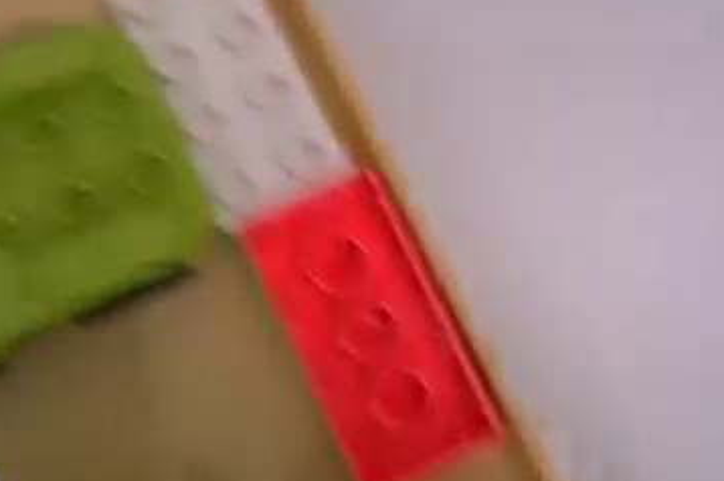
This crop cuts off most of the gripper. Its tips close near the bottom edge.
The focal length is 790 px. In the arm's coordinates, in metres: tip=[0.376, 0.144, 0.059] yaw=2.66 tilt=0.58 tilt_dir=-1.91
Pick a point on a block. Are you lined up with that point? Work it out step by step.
Block: at (395, 378)
Spot straight below the gripper: (398, 378)
Offset right in the image ≈ -0.001 m
Offset up in the image ≈ 0.000 m
Image right, in the arm's axes = (cos(yaw), sin(yaw)) = (cos(2.66), sin(2.66)) = (-0.886, 0.463)
Image up, in the arm's axes = (-sin(yaw), cos(yaw)) = (-0.463, -0.886)
Move = offset right × image right + offset up × image up = -0.001 × (-0.886, 0.463) + 0.000 × (-0.463, -0.886) = (0.001, 0.000) m
Target = tip + move = (0.376, 0.144) + (0.001, 0.000) = (0.377, 0.144) m
Length of the move = √(0.001² + 0.000²) = 0.001 m
Lined up (within 0.02 m)? 0.001 < 0.02, so yes
